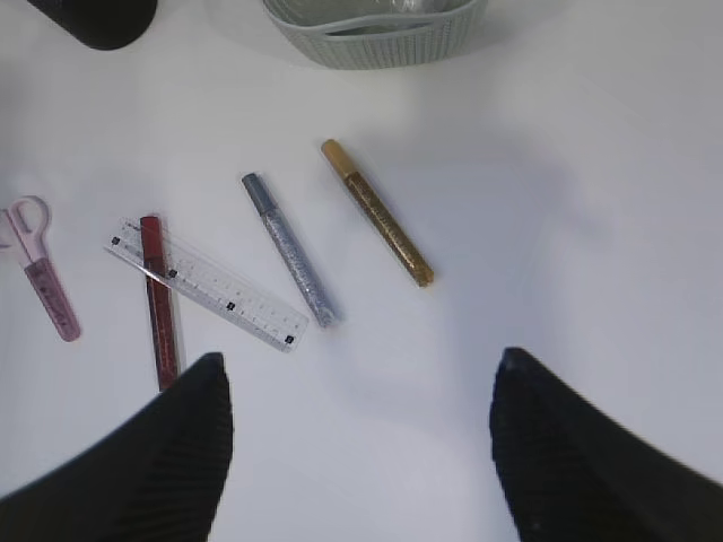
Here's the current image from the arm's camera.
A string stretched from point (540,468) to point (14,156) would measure 19.4 inches.
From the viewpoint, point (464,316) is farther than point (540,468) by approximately 11.8 inches.
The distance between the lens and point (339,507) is 15.4 inches.
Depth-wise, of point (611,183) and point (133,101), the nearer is point (611,183).
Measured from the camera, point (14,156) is 18.0 inches away.
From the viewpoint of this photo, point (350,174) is 15.9 inches away.
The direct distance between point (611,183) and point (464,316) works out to 5.4 inches.
